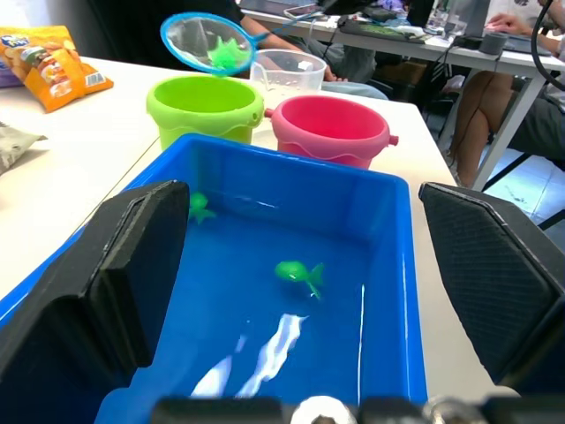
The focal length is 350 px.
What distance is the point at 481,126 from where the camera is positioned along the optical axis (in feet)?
4.238

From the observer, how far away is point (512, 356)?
0.064m

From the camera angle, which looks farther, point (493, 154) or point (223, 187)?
point (493, 154)

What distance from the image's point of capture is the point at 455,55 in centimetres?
104.4

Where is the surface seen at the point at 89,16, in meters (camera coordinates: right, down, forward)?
(-0.544, -0.551, 0.976)

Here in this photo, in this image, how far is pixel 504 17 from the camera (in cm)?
113.3

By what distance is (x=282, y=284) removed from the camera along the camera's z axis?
25.2 cm

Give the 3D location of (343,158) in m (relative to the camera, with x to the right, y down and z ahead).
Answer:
(0.053, -0.044, 0.293)

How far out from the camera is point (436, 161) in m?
0.479

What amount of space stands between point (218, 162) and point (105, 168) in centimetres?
17.0

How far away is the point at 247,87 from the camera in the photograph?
1.205ft

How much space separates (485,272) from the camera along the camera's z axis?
70 mm

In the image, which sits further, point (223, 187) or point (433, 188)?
point (223, 187)

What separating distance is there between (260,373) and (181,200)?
147 millimetres

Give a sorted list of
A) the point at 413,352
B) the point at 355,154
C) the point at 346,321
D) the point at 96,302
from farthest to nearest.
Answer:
1. the point at 355,154
2. the point at 346,321
3. the point at 413,352
4. the point at 96,302

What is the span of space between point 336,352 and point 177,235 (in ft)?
0.536

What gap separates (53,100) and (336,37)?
892 mm
